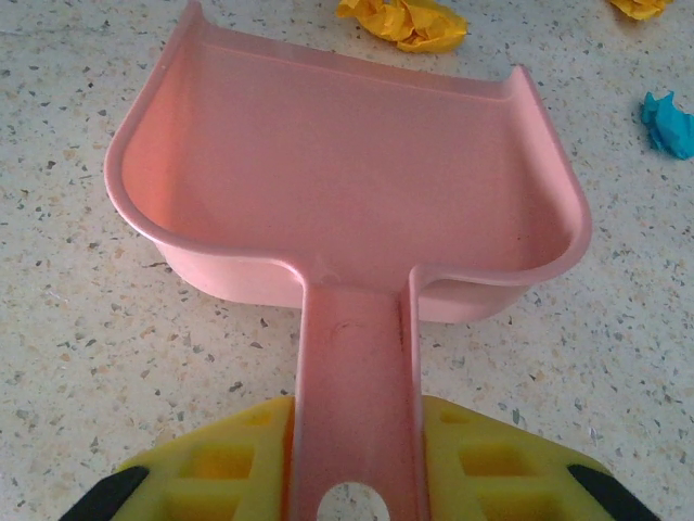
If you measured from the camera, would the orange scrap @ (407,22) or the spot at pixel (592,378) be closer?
That's the spot at pixel (592,378).

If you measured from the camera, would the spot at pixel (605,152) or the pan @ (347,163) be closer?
That's the pan @ (347,163).

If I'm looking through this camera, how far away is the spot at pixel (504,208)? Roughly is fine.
Roughly 16 cm from the viewpoint.

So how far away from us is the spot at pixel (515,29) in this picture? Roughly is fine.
21 cm from the camera.

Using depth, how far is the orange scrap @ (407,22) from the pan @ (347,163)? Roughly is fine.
It comes to 8 cm.

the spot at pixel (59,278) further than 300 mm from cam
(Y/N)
N

